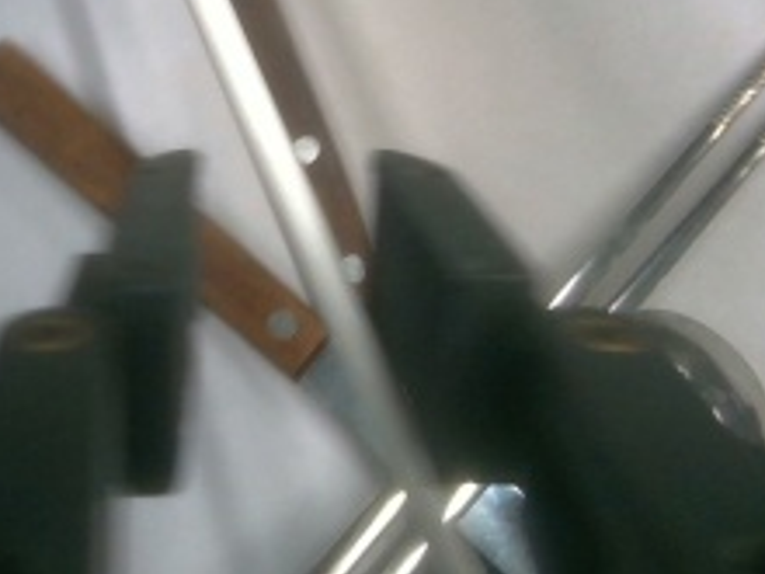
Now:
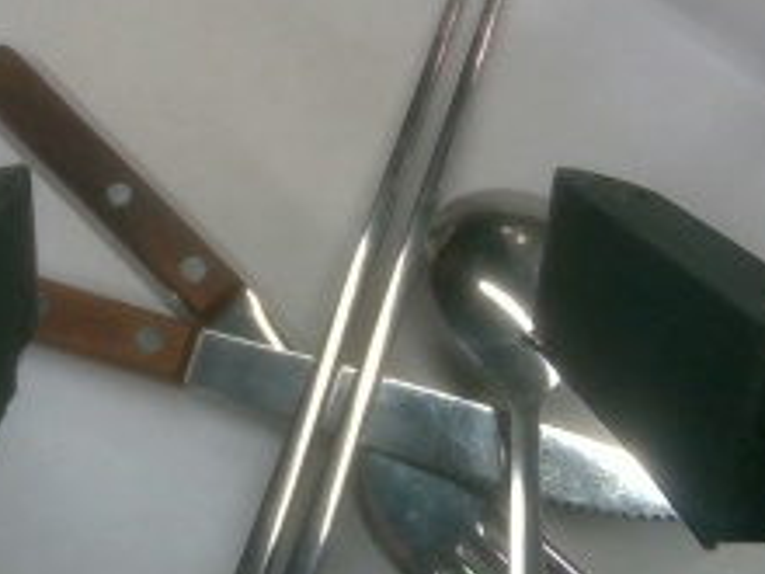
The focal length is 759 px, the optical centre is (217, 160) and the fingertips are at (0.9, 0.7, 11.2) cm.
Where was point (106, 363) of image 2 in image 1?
[228, 326]
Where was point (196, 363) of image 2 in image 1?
[316, 370]
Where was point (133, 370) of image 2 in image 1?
[256, 348]
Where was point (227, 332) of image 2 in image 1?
[352, 358]
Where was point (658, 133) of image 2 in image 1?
out of view
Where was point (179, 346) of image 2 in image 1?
[308, 345]
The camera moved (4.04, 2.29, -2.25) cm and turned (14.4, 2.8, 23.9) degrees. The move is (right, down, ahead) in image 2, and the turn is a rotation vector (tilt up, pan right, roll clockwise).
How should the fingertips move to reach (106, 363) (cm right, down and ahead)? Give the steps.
In image 1: (228, 326)
Lens distortion: small
With the camera's turn undone = (228, 326) rotated by (-14.4, -2.8, -23.9) degrees = (305, 523)
Shift in x = 305 − 106 = 199 px
Pixels from centre = 305 − 217 = 88 px
Depth = (focal length × move right − pixels from centre × move ahead) / shift = (759 × 4.04 − 88 × (-2.25)) / 199 = (3066.36 − (-198)) / 199 = 3264.36 / 199 = 16.4 cm
Right of the camera = (x − centre x) × depth / focal length = (106 − 217) × 16.4 / 759 = -2.4 cm
Down from the camera = (y − centre y) × depth / focal length = (363 − 160) × 16.4 / 759 = 4.4 cm
Offset = (right, down, depth) − fingertips = (-2.4, 4.4, 16.4) − (0.9, 0.7, 11.2) = (-3.3, 3.7, 5.2) cm
Would the fingertips close on that exact spot? no
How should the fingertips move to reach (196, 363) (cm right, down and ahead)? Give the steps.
In image 1: (316, 370)
Lens distortion: small
With the camera's turn undone = (316, 370) rotated by (-14.4, -2.8, -23.9) degrees = (413, 528)
Shift in x = 413 − 196 = 217 px
Pixels from centre = 413 − 217 = 196 px
Depth = (focal length × move right − pixels from centre × move ahead) / shift = (759 × 4.04 − 196 × (-2.25)) / 217 = (3066.36 − (-441)) / 217 = 3507.36 / 217 = 16.2 cm
Right of the camera = (x − centre x) × depth / focal length = (196 − 217) × 16.2 / 759 = -0.4 cm
Down from the camera = (y − centre y) × depth / focal length = (363 − 160) × 16.2 / 759 = 4.3 cm
Offset = (right, down, depth) − fingertips = (-0.4, 4.3, 16.2) − (0.9, 0.7, 11.2) = (-1.3, 3.6, 5.0) cm
Would the fingertips close on that exact spot? no
